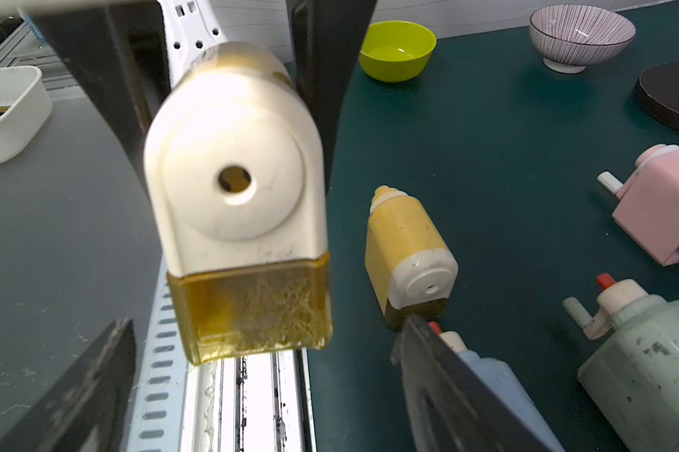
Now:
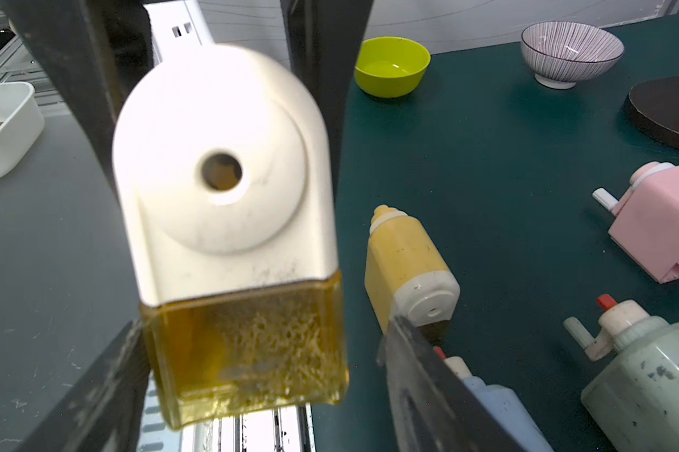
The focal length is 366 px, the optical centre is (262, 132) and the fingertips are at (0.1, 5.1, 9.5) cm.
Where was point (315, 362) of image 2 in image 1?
[306, 317]
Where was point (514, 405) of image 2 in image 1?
[507, 377]
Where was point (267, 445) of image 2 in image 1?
[266, 415]
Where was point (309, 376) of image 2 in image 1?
[301, 328]
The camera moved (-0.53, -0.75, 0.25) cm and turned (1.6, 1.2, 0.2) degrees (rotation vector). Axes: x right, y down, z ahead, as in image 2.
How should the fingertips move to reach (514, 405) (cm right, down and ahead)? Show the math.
In image 1: (507, 377)
Lens distortion: small
Corrected for the turn = (507, 377) rotated by (-1.6, -1.2, -0.2) degrees = (501, 388)
Parallax in y = 388 − 405 = -17 px
Pixels from centre = 388 − 132 = 256 px
Depth = (focal length × move down − pixels from centre × move ahead) ÷ parallax = (366 × (-0.75) − 256 × 0.25) ÷ (-17) = (-274.5 − 64) ÷ (-17) = -338.5 ÷ (-17) = 19.9 cm
Right of the camera ≈ 13.7 cm
Down from the camera ≈ 13.9 cm
Offset = (right, down, depth) − fingertips = (13.7, 13.9, 19.9) − (0.1, 5.1, 9.5) = (13.6, 8.8, 10.4) cm
Between the fingers? no
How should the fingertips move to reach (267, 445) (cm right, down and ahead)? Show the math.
In image 1: (266, 415)
Lens distortion: small
Corrected for the turn = (266, 415) rotated by (-1.6, -1.2, -0.2) degrees = (259, 432)
Parallax in y = 432 − 445 = -13 px
Pixels from centre = 432 − 132 = 300 px
Depth = (focal length × move down − pixels from centre × move ahead) ÷ parallax = (366 × (-0.75) − 300 × 0.25) ÷ (-13) = (-274.5 − 75) ÷ (-13) = -349.5 ÷ (-13) = 26.9 cm
Right of the camera ≈ 0.3 cm
Down from the camera ≈ 21.6 cm
Offset = (right, down, depth) − fingertips = (0.3, 21.6, 26.9) − (0.1, 5.1, 9.5) = (0.2, 16.5, 17.4) cm
Between the fingers? no
